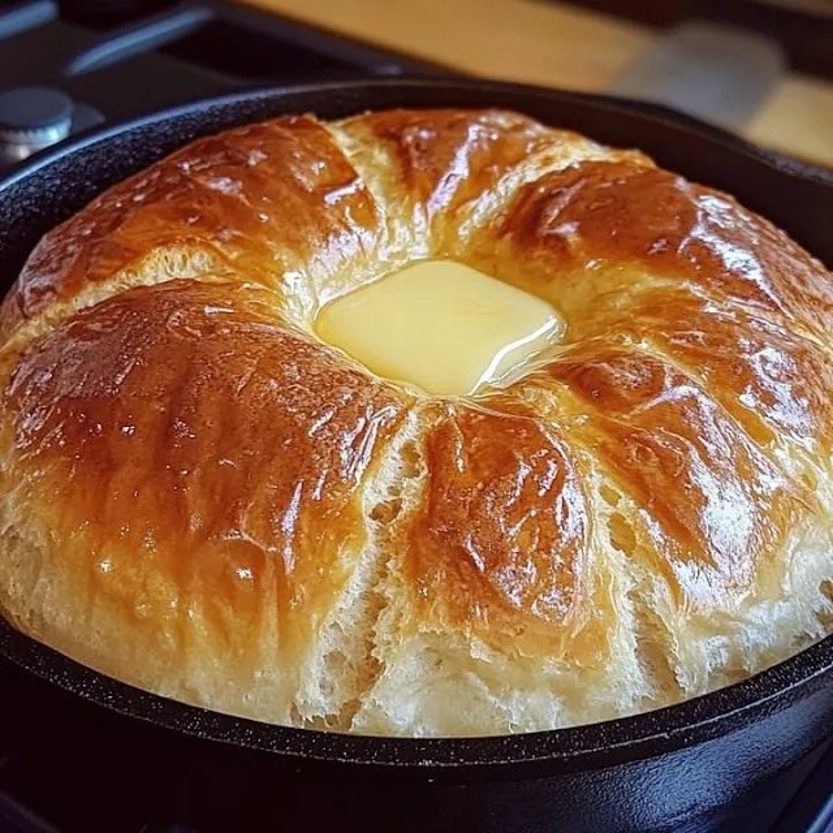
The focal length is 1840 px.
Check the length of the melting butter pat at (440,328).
In real life, the melting butter pat at (440,328) is about 0.063 m long.
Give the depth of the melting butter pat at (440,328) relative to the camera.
From the lens, the melting butter pat at (440,328) is about 0.470 m away.
